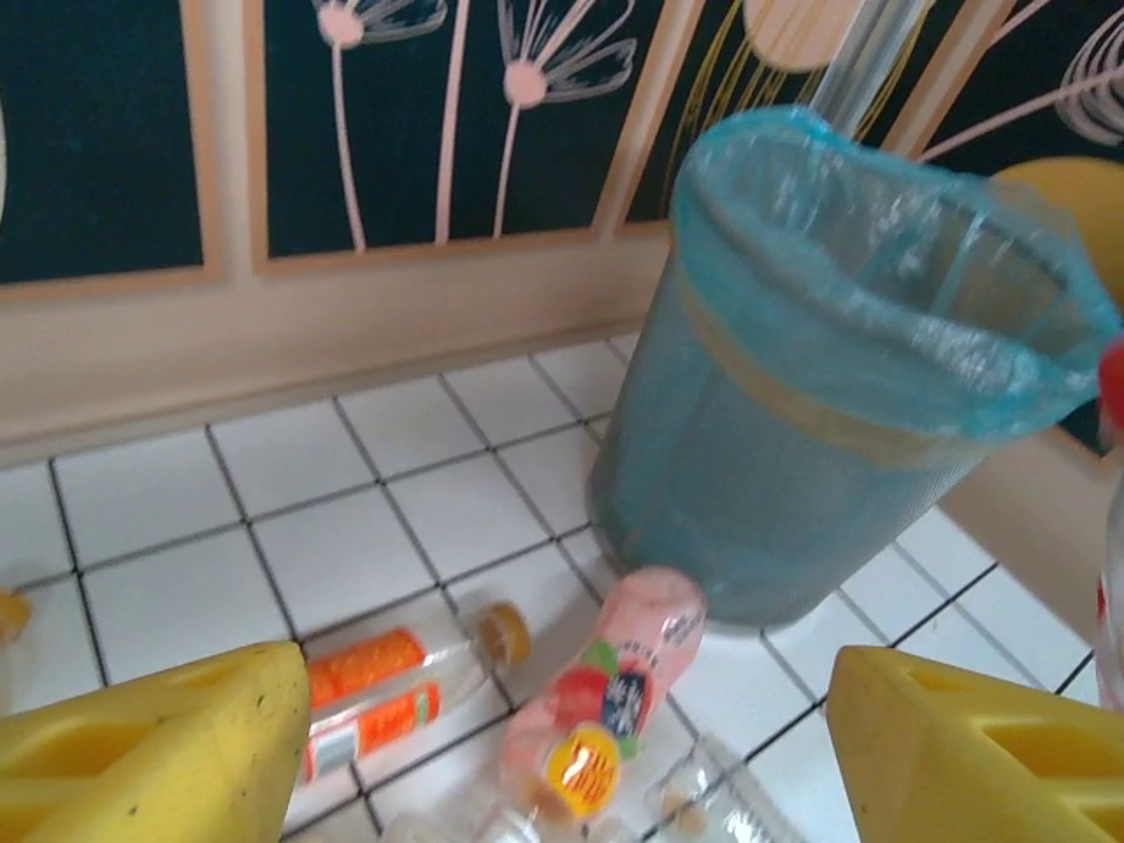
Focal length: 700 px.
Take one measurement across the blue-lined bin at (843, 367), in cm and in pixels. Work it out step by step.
Real span ≈ 34.9 cm
Opposite edges: (761, 626), (932, 168)
Span in the image = √((932 - 761)² + (626 - 168)²) = 489 px
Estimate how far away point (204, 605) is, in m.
0.430
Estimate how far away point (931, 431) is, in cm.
32.8
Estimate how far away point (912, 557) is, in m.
0.632
